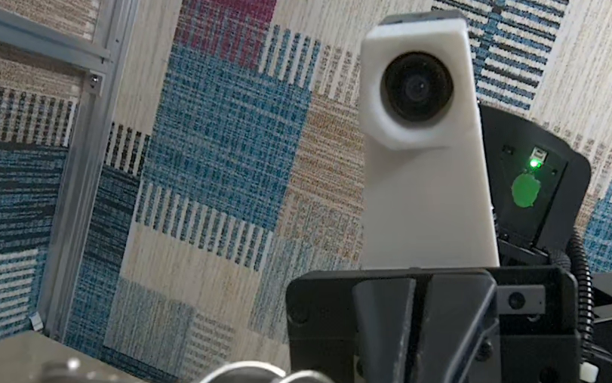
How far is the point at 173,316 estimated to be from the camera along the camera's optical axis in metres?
0.805

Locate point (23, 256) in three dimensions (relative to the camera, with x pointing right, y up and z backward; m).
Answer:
(-0.391, -0.093, -0.789)

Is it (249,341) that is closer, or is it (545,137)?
(545,137)

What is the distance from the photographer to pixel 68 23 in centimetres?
75.0

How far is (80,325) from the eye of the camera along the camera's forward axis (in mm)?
853

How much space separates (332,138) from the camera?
0.720 m

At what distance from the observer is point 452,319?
136 mm

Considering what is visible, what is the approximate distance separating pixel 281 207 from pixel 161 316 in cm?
25.2

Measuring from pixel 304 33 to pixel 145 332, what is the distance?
18.96 inches

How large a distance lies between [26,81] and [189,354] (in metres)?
0.402

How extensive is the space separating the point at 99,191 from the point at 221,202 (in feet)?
0.637

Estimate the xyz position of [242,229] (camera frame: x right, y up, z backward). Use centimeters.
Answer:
(-8.8, -5.5, -76.6)

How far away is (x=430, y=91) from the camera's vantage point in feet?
0.508

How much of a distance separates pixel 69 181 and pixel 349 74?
0.436 meters

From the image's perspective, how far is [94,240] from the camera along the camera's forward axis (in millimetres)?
838

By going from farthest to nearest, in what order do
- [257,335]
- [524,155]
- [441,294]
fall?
[257,335]
[524,155]
[441,294]

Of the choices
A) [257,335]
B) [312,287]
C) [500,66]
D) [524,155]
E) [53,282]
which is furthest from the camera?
[53,282]

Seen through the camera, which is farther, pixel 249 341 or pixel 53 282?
pixel 53 282

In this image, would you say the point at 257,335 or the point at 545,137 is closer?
the point at 545,137

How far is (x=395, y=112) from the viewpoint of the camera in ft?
0.518

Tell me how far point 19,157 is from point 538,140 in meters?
0.695

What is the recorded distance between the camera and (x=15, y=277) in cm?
78.3

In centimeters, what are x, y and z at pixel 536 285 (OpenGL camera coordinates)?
(8.1, -3.1, -16.7)
